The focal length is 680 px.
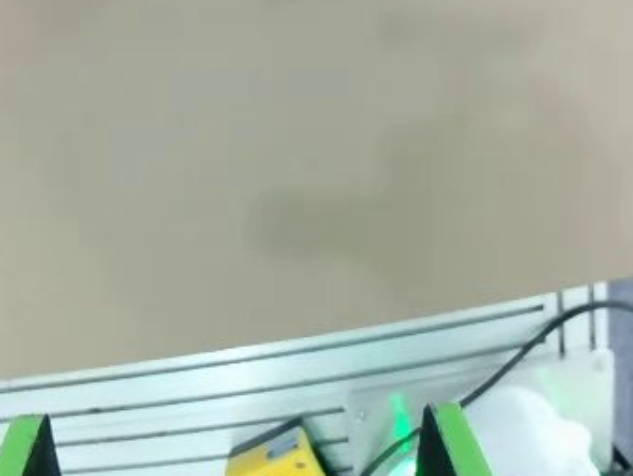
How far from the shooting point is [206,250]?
1.295 feet

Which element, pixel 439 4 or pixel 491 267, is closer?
pixel 439 4

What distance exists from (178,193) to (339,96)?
10.8 centimetres

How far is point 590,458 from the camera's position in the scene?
566mm

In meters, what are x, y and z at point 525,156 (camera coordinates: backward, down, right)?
(-0.390, -0.047, 0.125)

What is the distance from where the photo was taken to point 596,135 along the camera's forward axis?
1.274ft

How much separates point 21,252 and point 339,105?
212 millimetres

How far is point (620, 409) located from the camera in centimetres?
138.9

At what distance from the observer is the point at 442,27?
0.371 m

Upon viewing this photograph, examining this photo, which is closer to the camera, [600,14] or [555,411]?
[600,14]

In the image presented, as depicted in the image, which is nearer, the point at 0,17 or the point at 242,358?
the point at 0,17

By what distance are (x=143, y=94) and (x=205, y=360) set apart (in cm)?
26.5

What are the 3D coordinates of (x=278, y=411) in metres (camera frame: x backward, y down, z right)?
(-0.570, 0.149, -0.031)

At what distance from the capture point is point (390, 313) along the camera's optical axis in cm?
40.9

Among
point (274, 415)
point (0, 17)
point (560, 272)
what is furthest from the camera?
point (274, 415)

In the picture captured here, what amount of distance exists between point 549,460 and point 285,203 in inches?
11.58

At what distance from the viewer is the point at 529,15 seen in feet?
1.217

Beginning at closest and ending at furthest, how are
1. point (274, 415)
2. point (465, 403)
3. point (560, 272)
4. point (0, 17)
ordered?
1. point (0, 17)
2. point (560, 272)
3. point (465, 403)
4. point (274, 415)

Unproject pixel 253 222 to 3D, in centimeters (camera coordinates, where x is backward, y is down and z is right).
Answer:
(-39.2, -0.9, -3.6)

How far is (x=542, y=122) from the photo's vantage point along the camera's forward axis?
386 mm

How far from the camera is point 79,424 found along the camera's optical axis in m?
0.569

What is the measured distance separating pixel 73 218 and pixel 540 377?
1.320 ft

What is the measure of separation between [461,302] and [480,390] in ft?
0.517
